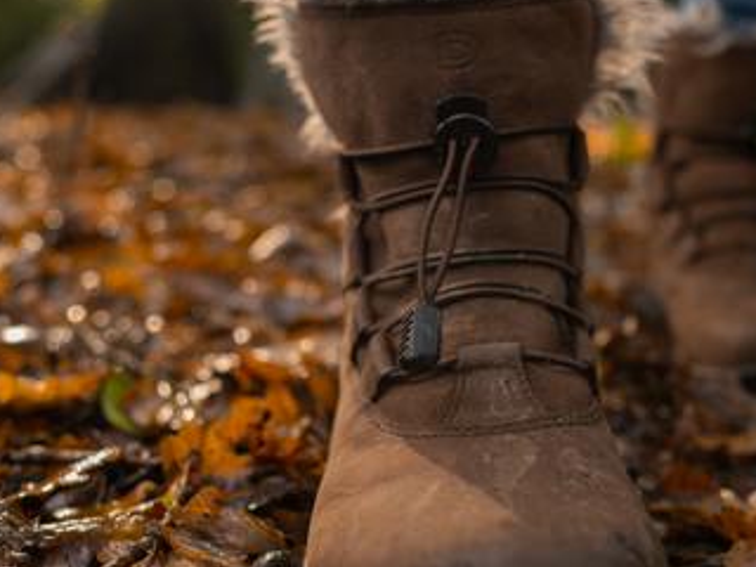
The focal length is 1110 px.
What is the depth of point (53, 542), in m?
0.336
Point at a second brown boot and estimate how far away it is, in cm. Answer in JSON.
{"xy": [466, 315], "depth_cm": 35.3}
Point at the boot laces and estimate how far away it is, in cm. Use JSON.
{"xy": [431, 284], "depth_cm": 36.2}
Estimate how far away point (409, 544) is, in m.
0.293
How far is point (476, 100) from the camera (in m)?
0.361
